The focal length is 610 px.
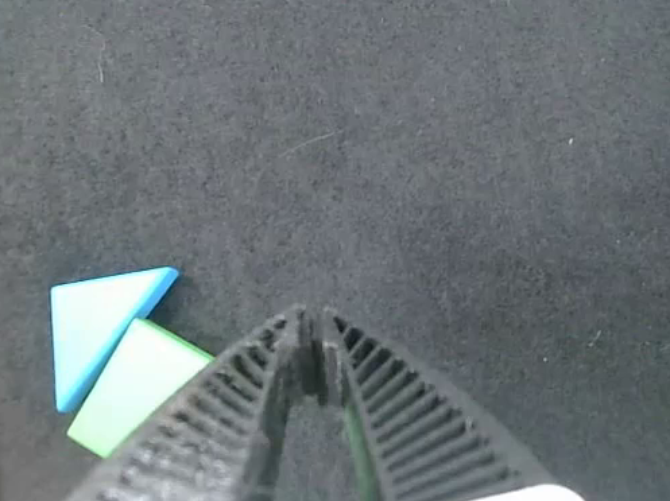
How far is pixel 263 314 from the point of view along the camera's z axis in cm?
17.4

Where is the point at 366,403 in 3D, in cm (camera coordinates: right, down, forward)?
(0.5, 2.5, 10.0)

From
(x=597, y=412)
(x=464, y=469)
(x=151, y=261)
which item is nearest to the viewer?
(x=464, y=469)

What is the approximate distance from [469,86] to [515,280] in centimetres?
5.8

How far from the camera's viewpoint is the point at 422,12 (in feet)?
0.596

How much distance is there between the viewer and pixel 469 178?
0.172 meters

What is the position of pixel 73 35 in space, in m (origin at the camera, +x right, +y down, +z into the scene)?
(-0.081, -0.067, 0.195)

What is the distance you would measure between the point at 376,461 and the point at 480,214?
0.097 meters

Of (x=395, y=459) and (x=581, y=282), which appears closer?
(x=395, y=459)

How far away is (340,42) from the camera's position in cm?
18.4

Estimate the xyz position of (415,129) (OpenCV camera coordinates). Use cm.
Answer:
(2.3, -3.5, 17.6)

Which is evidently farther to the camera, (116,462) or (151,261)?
(151,261)

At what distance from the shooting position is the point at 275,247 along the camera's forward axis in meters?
0.176

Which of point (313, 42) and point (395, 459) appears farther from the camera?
point (313, 42)

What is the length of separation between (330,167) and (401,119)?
25mm

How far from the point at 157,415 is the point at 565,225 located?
0.119 m

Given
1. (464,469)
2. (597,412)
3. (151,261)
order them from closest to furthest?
(464,469)
(597,412)
(151,261)

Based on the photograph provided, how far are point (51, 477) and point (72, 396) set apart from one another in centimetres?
2.5

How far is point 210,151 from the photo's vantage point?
7.22 inches

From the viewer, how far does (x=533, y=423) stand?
6.27 inches

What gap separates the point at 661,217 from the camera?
163 mm

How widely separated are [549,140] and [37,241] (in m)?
0.152

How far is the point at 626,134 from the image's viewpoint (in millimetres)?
168
